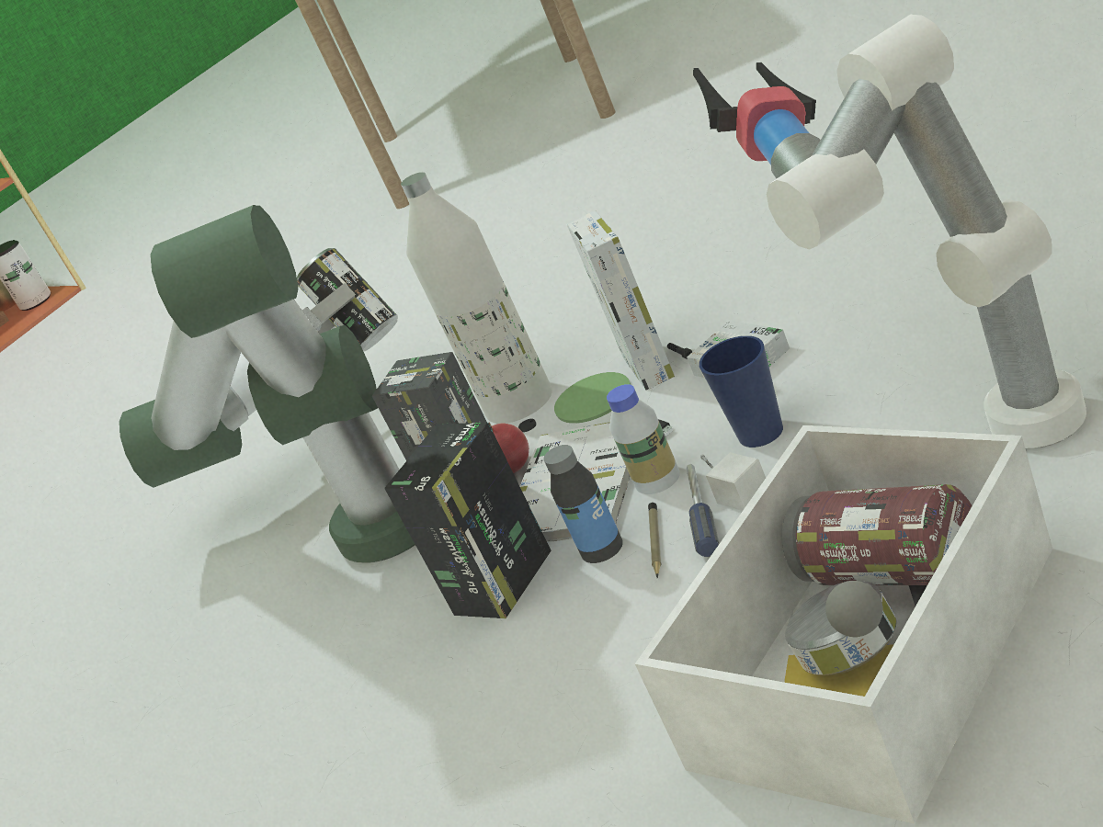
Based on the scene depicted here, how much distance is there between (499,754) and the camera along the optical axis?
4.241ft

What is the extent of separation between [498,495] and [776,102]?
455 millimetres

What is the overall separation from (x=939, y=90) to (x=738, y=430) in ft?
1.376

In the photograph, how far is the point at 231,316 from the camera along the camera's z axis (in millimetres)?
1415

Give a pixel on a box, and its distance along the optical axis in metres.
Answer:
[620,299], 1.653 metres

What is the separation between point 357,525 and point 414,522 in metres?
0.233

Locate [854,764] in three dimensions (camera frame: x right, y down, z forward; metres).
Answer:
(0.216, 0.251, 1.059)

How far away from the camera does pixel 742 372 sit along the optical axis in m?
1.473

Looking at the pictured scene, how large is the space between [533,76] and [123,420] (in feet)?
4.550

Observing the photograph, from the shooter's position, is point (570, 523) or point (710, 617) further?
point (570, 523)

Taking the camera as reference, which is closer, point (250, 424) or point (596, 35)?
point (250, 424)

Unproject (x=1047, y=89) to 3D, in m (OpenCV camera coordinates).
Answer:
(0.654, -0.428, 1.957)

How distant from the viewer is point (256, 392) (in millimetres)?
1539

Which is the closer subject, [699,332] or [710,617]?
[710,617]

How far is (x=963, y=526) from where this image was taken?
1120mm

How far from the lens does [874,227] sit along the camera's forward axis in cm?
182.5

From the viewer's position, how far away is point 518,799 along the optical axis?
1.238 metres

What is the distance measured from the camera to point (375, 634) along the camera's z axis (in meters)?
1.514

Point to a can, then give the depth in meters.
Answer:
(830, 644), 1.148 meters
